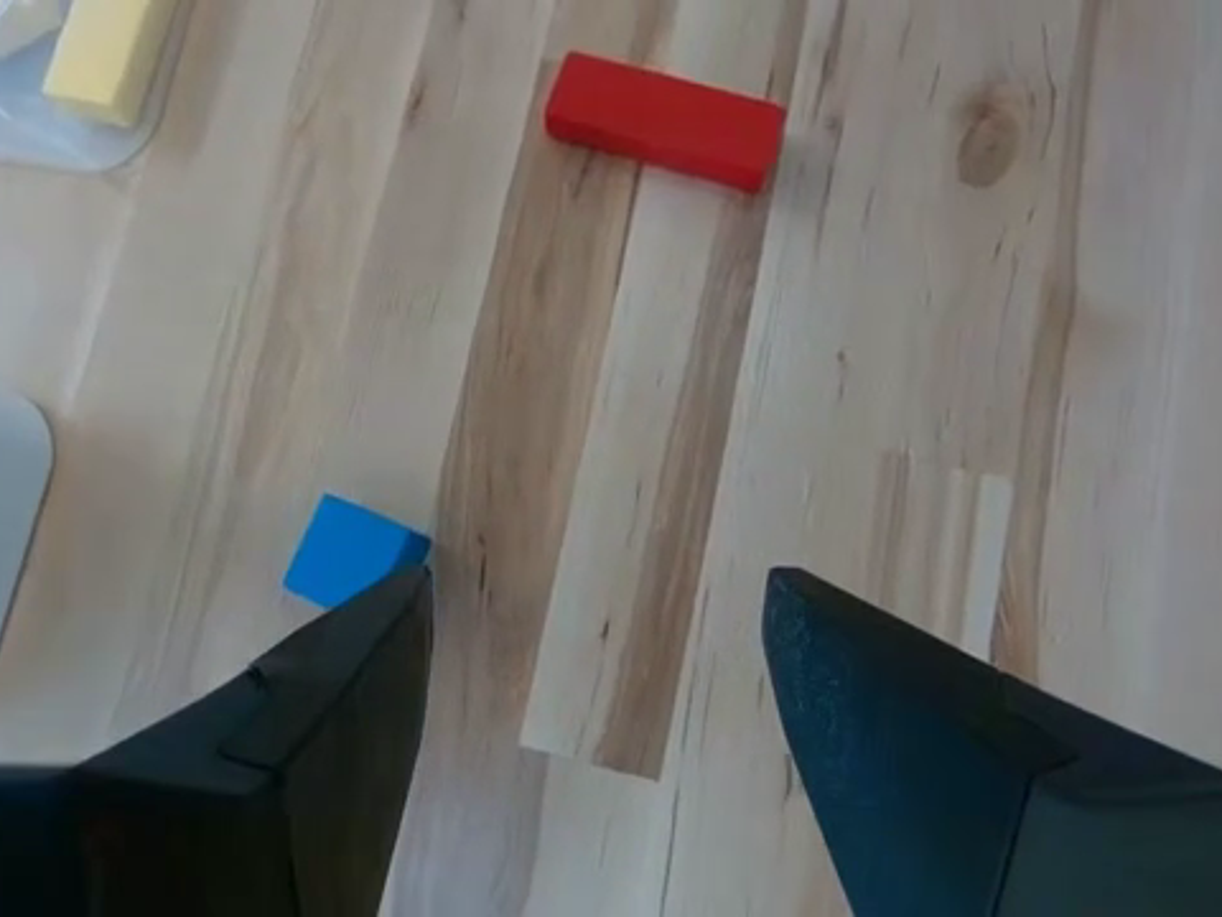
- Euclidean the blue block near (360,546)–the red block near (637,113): 16.7 cm
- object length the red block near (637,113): 7.7 cm
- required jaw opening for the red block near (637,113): 2.9 cm
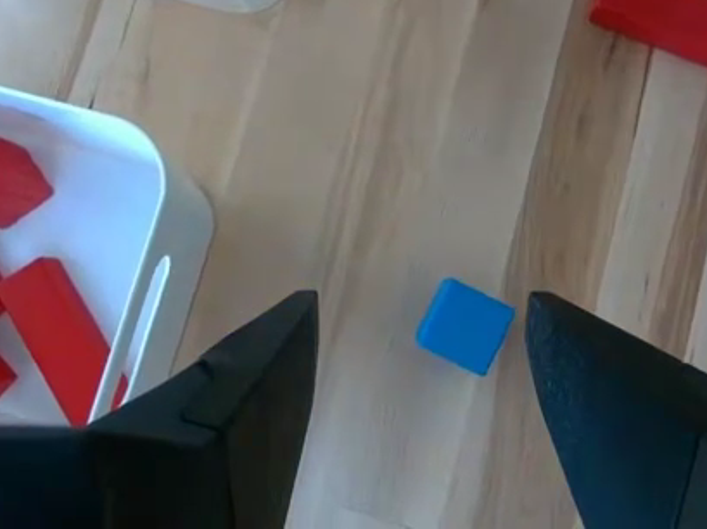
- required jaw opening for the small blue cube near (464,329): 3.2 cm
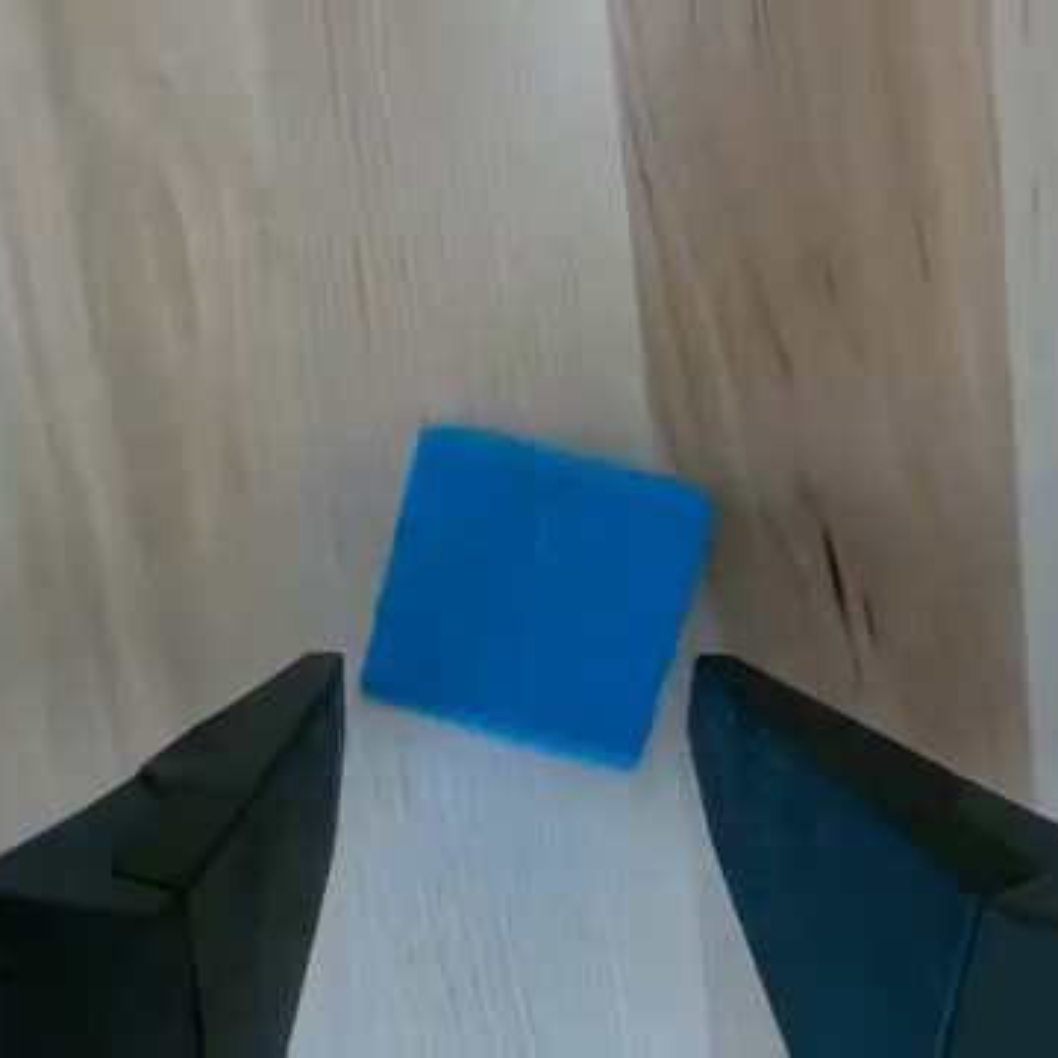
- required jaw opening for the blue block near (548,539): 3.4 cm
